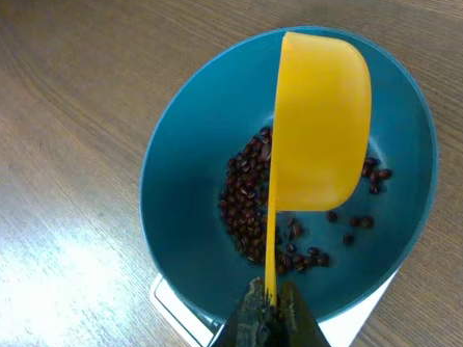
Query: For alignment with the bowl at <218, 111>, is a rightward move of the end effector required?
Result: No.
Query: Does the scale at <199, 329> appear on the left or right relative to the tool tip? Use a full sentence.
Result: To reach the scale at <199, 329>, the hand has to go left.
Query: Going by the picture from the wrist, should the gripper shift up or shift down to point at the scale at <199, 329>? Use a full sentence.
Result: To point straight at the scale at <199, 329>, the robot's hand shifts in its camera picture down.
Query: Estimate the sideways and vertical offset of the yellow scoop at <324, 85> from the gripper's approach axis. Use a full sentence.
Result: To line the gripper up with the yellow scoop at <324, 85> in its own frame, it should move 1.6 cm to the right and 5.1 cm up.
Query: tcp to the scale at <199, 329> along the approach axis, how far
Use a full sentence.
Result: Moving straight along its axis, the tool tip reaches the level of the scale at <199, 329> after 11.0 cm.
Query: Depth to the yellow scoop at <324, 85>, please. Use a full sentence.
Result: The distance from the camera to the yellow scoop at <324, 85> comes out to 11.0 cm.
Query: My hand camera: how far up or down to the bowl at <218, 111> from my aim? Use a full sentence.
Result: In the eye-in-hand camera, the up/down gap between the gripper's aim and the bowl at <218, 111> is 1.0 cm up.
